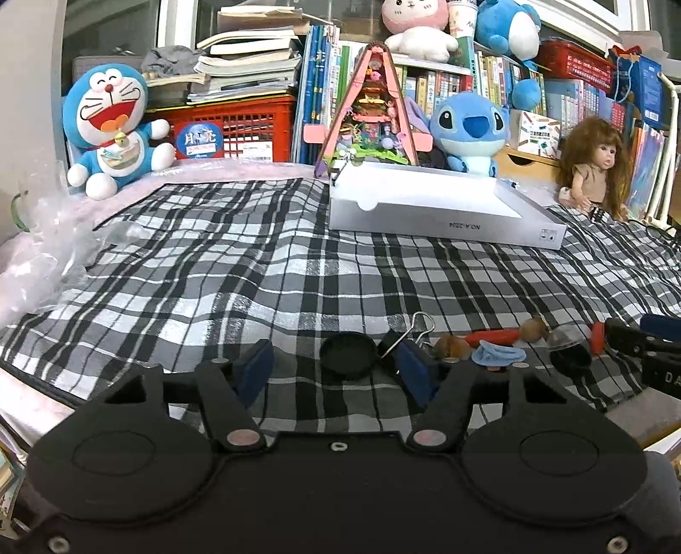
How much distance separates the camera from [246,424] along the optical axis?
0.207 feet

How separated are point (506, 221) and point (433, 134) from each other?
0.279m

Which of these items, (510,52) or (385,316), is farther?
(510,52)

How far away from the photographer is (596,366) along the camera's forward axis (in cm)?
17.2

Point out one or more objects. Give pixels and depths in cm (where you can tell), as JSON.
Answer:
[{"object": "blue clip", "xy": [496, 355], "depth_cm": 17.5}, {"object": "white open box", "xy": [443, 209], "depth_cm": 31.6}, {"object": "black round lid", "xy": [348, 353], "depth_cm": 18.2}, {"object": "black binder clip", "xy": [400, 341]}]

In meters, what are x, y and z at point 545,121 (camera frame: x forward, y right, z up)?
(0.559, 0.475, 0.337)

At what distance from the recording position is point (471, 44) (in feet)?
1.709

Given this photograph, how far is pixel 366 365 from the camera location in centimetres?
17.3

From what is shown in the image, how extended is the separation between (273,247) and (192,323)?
0.122 meters

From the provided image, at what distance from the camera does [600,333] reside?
0.190 metres

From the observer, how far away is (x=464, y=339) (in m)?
0.198

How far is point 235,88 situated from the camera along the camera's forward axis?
509 mm

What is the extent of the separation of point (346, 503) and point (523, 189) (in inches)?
27.98

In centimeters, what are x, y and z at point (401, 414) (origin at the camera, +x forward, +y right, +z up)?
(15.2, 3.3, -7.6)

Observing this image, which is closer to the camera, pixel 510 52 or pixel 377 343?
pixel 377 343

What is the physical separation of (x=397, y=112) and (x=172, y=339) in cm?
47.4

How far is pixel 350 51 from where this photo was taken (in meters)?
0.523

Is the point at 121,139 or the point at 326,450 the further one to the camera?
the point at 121,139
